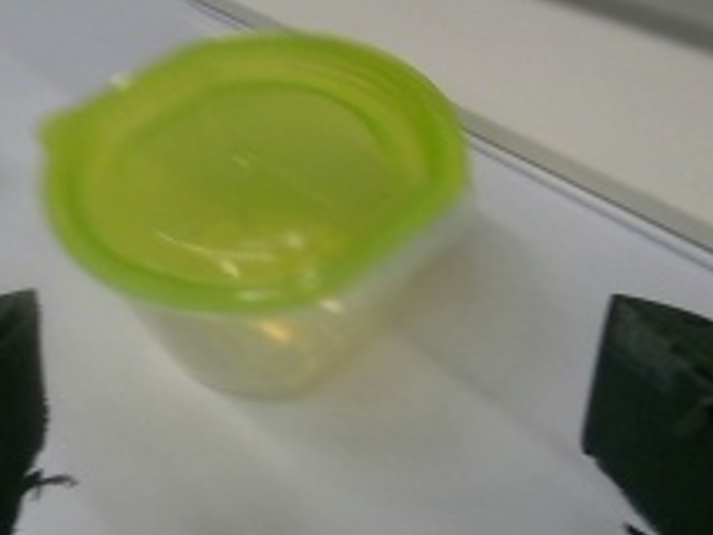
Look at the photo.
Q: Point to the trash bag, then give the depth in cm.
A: Can't see any trash bag.
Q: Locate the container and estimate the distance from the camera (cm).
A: (256, 185), 18.1 cm
